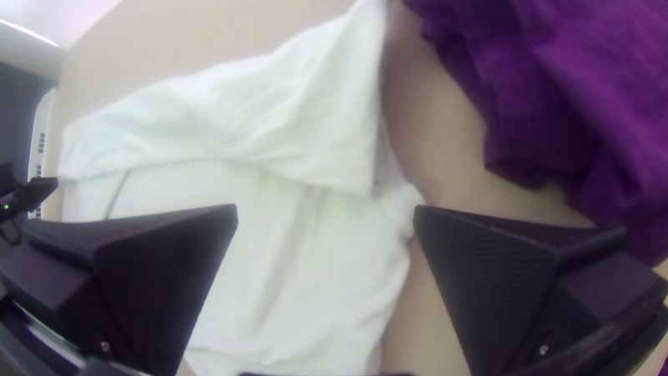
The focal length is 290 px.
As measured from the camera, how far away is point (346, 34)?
15.4 centimetres

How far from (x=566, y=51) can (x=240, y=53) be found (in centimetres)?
26.4

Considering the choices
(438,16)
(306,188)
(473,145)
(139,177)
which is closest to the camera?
(438,16)

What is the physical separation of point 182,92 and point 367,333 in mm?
257

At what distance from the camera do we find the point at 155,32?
30.0cm

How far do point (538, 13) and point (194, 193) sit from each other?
29.9 cm

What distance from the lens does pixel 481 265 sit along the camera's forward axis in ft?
0.23

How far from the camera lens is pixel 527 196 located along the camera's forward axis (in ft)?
0.54

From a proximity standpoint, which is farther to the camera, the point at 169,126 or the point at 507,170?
the point at 169,126

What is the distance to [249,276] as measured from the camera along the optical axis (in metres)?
0.23

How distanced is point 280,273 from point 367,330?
0.08 m

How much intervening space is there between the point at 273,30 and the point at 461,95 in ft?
0.58

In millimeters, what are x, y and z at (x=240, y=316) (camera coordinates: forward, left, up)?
(236, 84, -121)

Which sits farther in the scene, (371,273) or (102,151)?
(102,151)

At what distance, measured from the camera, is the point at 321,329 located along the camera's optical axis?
0.691 ft

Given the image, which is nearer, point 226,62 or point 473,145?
point 473,145

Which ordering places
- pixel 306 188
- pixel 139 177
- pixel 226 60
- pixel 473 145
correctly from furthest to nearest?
pixel 139 177 > pixel 226 60 > pixel 306 188 > pixel 473 145

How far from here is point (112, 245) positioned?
0.146ft

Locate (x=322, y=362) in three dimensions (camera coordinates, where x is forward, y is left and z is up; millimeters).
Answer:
(210, 8, -149)

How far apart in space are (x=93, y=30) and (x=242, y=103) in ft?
1.97

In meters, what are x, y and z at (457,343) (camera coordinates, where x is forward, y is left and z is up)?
(0.177, -0.091, -0.120)

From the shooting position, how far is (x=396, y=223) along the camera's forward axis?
19.5 cm

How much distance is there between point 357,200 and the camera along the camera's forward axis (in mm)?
204
